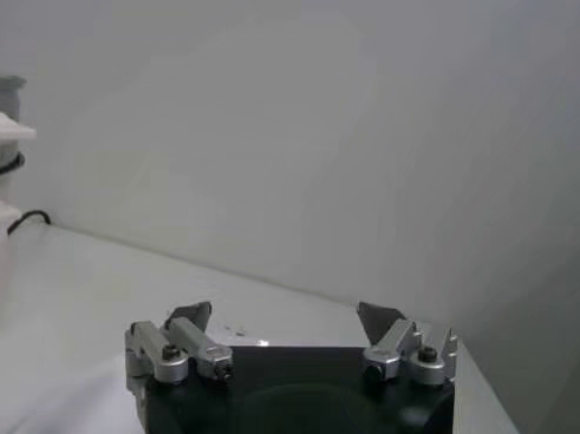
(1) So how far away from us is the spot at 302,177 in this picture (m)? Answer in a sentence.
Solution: The spot at 302,177 has a depth from the camera of 0.534m.
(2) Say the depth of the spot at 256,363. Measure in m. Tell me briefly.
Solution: Measured from the camera, the spot at 256,363 is 0.152m away.
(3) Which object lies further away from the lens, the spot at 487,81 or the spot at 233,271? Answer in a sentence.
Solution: Of the spot at 487,81 and the spot at 233,271, the camera is farther from the spot at 233,271.
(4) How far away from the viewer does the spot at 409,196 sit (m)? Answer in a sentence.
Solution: The estimated depth of the spot at 409,196 from the camera is 0.523m.
